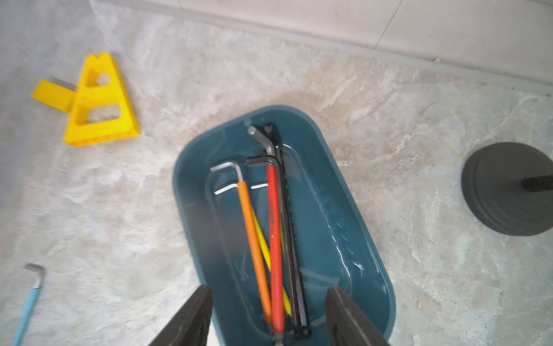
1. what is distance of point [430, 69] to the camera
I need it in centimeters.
29.5 centimeters
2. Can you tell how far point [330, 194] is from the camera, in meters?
0.232 meters
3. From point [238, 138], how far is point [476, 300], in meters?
0.342 meters
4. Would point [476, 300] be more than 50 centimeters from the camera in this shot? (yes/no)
no
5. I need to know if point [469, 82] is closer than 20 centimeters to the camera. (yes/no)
no
